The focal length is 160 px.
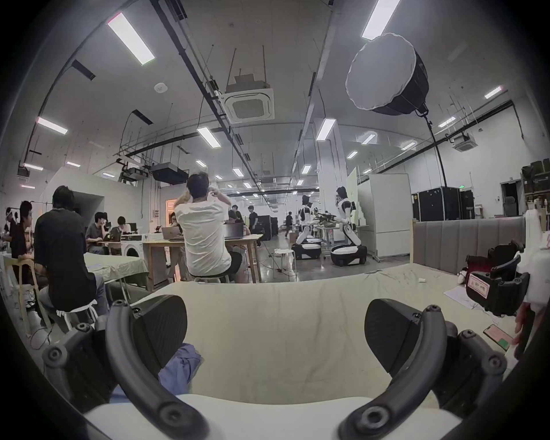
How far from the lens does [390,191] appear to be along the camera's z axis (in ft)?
9.257

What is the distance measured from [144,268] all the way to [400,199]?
450.8 cm

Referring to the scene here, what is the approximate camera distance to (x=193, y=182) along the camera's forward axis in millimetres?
1319

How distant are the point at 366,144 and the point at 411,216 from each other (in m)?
5.599

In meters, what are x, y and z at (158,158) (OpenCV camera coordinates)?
(-5.436, -2.892, 6.077)

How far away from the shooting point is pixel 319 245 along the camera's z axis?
382.8 centimetres

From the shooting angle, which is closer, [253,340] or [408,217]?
[253,340]

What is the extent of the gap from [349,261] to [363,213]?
133.5cm

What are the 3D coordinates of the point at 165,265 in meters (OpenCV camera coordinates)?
(-1.917, 0.806, 2.411)

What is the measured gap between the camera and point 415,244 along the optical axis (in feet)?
3.370

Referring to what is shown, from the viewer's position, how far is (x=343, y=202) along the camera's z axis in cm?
294.3

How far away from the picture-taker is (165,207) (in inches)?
263.02

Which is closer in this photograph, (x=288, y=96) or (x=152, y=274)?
(x=152, y=274)

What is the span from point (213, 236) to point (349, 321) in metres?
1.205

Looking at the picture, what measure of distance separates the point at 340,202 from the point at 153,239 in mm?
3328

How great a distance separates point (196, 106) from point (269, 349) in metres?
6.372

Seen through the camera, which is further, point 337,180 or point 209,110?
point 337,180

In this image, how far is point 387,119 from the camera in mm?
5091

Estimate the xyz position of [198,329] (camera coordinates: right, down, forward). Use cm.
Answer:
(-31.7, 45.3, 53.7)

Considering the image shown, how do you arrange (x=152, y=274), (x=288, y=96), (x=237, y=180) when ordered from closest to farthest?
(x=152, y=274) → (x=288, y=96) → (x=237, y=180)

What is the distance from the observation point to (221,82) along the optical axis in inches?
140.82

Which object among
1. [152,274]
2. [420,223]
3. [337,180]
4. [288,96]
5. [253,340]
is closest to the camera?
[253,340]

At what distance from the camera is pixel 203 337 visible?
0.482 meters
